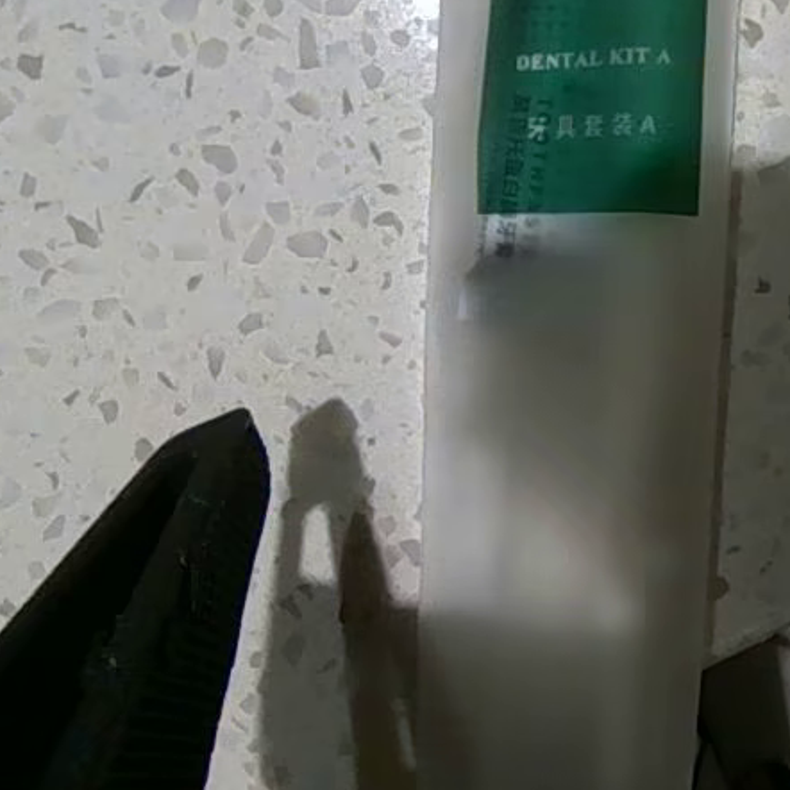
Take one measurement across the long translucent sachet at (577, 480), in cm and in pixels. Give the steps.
True size ≈ 3.7 cm
Edges: (423, 475), (718, 485)
Size in pixels = sqrt((718 - 423)^2 + (485 - 475)^2) = 295 px
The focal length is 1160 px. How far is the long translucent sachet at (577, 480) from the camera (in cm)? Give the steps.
Depth = focal length * true size / size in pixels = 1160 * 3.7 / 295 = 14.5 cm
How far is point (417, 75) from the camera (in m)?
0.150
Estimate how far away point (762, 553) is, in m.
0.153
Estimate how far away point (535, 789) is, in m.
0.127
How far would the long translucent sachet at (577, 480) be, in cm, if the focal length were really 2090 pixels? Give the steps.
Depth = focal length * true size / size in pixels = 2090 * 3.7 / 295 = 26.2 cm
